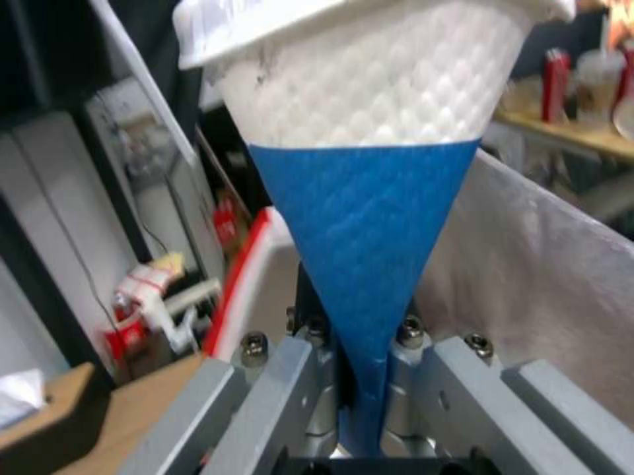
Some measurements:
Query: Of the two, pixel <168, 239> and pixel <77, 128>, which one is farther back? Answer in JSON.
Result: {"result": "pixel <168, 239>"}
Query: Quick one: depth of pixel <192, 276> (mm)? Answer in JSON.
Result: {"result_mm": 1222}
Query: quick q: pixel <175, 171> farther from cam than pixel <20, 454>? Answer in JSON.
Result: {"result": true}
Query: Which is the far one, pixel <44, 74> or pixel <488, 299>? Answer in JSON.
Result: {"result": "pixel <44, 74>"}
